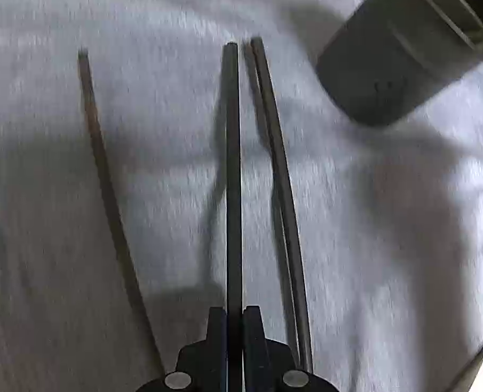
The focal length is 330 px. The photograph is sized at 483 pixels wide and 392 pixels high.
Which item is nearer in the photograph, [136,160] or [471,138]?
[136,160]

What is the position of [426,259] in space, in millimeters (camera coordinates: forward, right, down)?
(182, 118, 37)

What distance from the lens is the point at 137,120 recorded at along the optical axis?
148mm

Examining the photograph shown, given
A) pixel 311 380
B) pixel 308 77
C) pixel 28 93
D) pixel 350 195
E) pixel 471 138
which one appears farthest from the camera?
pixel 471 138

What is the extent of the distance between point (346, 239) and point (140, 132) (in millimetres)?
115

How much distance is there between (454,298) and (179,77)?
22.1 cm

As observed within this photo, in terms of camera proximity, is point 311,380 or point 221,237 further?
point 221,237

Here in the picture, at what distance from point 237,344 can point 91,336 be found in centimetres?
5.8

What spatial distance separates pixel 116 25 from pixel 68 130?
0.08 m

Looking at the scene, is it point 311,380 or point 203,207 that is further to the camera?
point 203,207

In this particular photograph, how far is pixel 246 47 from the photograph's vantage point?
18.7 cm

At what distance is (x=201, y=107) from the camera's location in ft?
0.53

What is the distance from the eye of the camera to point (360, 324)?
0.15 metres

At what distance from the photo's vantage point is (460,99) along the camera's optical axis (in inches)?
10.68

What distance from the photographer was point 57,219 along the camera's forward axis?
0.12 meters

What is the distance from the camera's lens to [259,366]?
80 mm

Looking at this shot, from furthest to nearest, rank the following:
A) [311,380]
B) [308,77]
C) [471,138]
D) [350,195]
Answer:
[471,138]
[308,77]
[350,195]
[311,380]

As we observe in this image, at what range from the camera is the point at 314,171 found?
0.559 ft

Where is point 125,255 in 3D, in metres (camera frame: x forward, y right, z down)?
(0.126, -0.047, 0.024)

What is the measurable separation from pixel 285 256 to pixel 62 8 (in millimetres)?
196

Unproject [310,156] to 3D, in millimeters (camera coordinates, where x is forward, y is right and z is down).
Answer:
(173, 37, -22)

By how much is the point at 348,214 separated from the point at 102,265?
0.12 meters

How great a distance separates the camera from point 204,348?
0.09 meters
